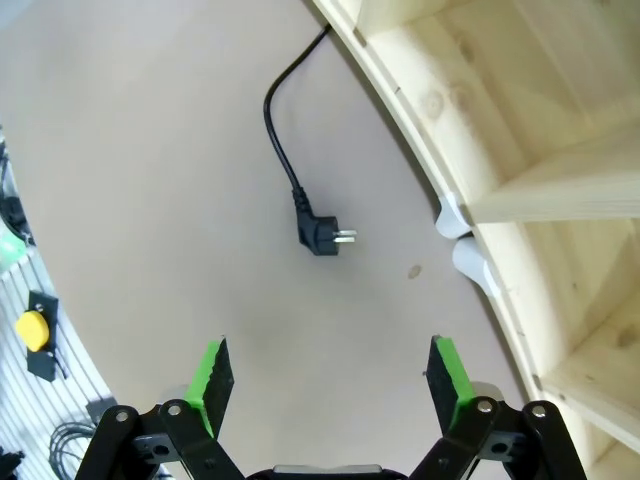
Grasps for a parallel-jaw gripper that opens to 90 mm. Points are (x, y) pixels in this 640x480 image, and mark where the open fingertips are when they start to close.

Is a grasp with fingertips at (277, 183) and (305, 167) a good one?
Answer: Yes

